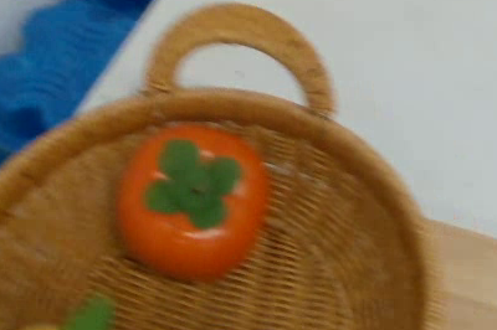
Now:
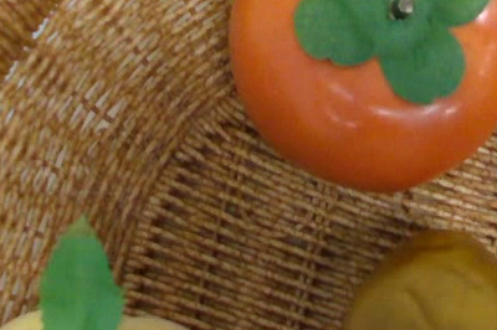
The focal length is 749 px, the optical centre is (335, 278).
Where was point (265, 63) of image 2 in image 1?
[131, 216]
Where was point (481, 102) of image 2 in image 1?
[239, 230]
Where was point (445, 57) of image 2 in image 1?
[218, 209]
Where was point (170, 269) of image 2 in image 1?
out of view
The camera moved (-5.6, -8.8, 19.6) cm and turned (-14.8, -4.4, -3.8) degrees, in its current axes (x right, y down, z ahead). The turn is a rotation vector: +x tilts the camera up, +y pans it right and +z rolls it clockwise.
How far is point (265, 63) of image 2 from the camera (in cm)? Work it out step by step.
Match in image 1: (131, 216)
Lens distortion: small
Without the rotation = (131, 216) rotated by (14.8, 4.4, 3.8) degrees = (193, 3)
Shift in x = 193 - 265 = -72 px
Pixels from centre = 193 - 335 = -142 px
Depth = (focal length · move right - pixels from centre · move ahead) / shift = (749 · (-5.6) - (-142) · 19.6) / (-72) = (-4194.4 - (-2783.2)) / (-72) = -1411.2 / (-72) = 19.6 cm
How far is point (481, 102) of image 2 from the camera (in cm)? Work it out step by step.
Match in image 1: (239, 230)
Lens distortion: small
Without the rotation = (239, 230) rotated by (14.8, 4.4, 3.8) degrees = (304, 24)
Shift in x = 304 - 481 = -177 px
Pixels from centre = 304 - 335 = -31 px
Depth = (focal length · move right - pixels from centre · move ahead) / shift = (749 · (-5.6) - (-31) · 19.6) / (-177) = (-4194.4 - (-607.6)) / (-177) = -3586.8 / (-177) = 20.3 cm
